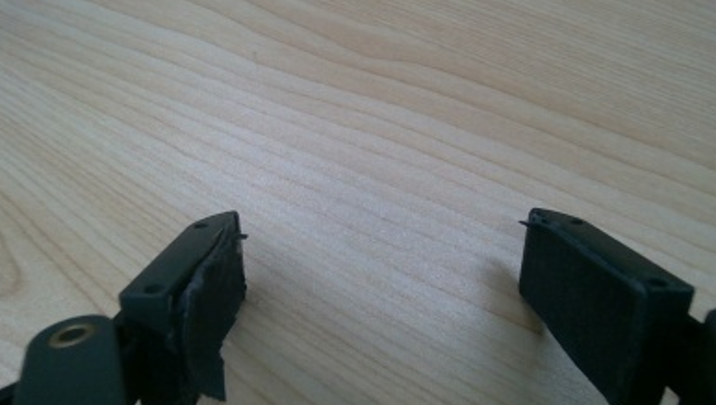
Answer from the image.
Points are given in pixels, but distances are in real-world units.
distance from pixel 143,249 to pixel 17,352 is roughly 3.8cm
From where the picture was taken, pixel 76,298 is about 10.8cm away.
The actual distance between pixel 76,298 and pixel 444,140 is close to 11.8cm.
Measured from the camera, pixel 407,398 is 10.0cm away.
Between pixel 600,26 and pixel 407,398, the distance is 15.8cm.
Measured from the camera, pixel 17,352 is 10.1cm away.
Weighing pixel 600,26 against pixel 143,249 for camera distance, the nearer is pixel 143,249.
